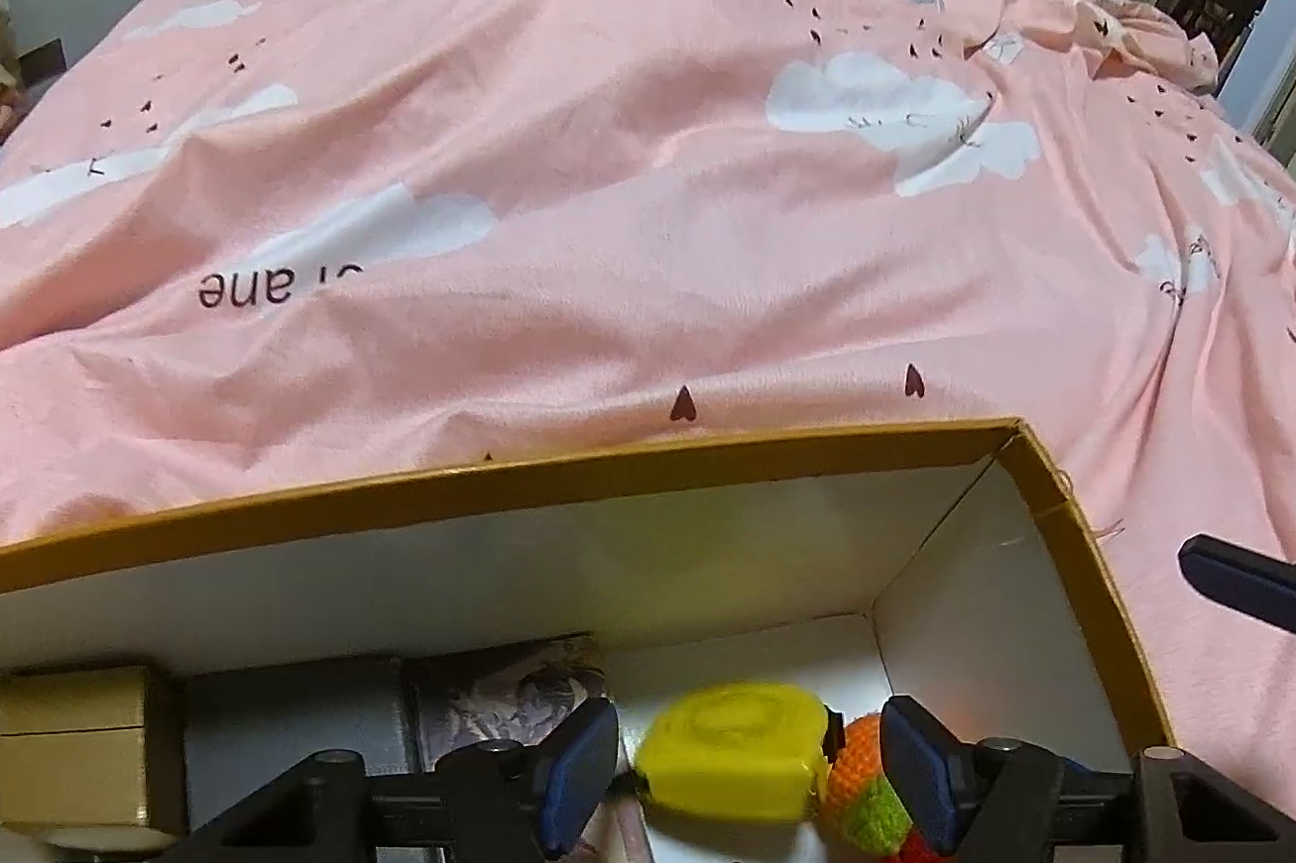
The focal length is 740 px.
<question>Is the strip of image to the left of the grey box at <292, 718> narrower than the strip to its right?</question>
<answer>yes</answer>
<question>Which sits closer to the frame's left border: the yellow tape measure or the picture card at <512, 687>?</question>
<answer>the picture card</answer>
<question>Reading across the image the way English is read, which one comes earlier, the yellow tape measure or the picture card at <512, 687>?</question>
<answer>the picture card</answer>
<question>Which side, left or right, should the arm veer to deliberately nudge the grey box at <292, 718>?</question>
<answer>left</answer>
